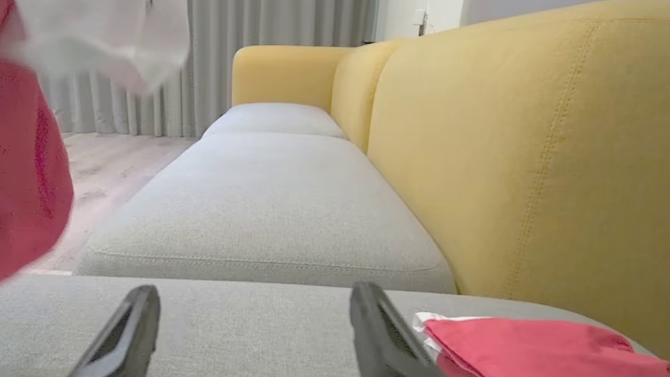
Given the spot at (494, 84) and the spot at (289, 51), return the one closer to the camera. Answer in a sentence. That would be the spot at (494, 84).
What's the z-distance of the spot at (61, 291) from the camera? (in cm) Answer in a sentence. It's roughly 40.1cm from the lens.
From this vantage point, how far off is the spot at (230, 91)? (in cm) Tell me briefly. Roughly 366.3cm from the viewpoint.
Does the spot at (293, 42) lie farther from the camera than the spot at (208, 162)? yes
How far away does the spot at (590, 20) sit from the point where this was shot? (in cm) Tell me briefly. Estimated at 61.5cm.
